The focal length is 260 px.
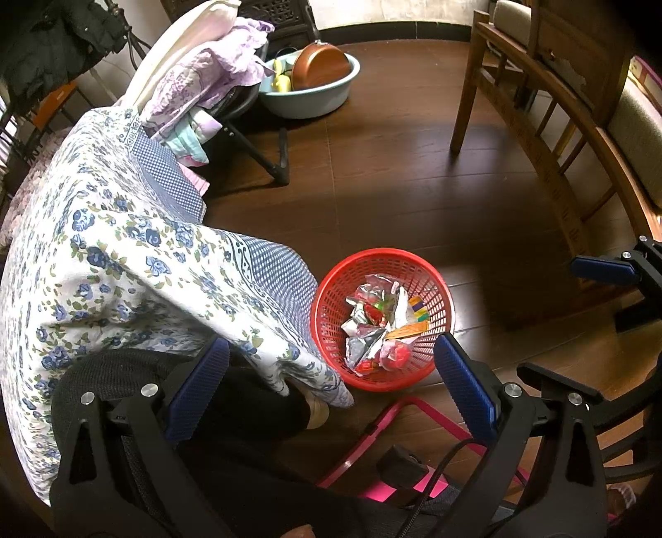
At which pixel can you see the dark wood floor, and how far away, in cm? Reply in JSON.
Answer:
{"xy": [413, 198], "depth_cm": 61.1}

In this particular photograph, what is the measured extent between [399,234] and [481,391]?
0.54 m

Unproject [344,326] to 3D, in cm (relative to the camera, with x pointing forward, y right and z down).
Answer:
(44.9, 2.2, 11.1)

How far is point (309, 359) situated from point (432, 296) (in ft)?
0.85

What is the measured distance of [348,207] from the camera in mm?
631

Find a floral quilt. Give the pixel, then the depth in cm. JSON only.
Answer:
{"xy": [123, 265], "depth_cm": 9.4}

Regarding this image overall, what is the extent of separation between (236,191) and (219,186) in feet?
0.27

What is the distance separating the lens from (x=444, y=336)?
3.96 inches

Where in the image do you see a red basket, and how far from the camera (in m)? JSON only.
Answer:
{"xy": [331, 298], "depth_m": 0.407}

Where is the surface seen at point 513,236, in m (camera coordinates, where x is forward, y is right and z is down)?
(0.529, 0.462, -0.071)

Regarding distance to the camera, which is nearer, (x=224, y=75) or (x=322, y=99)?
(x=224, y=75)

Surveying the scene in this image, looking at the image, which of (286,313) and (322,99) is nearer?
(286,313)

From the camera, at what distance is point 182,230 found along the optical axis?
5.75 inches

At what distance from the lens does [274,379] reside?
17.6 cm

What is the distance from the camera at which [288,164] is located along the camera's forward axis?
2.358 feet

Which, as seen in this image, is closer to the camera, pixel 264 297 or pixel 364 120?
pixel 264 297

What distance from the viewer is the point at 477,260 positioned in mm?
528

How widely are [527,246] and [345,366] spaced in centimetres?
54.2

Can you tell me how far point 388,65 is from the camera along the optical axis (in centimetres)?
87.7

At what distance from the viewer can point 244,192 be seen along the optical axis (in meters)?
0.71
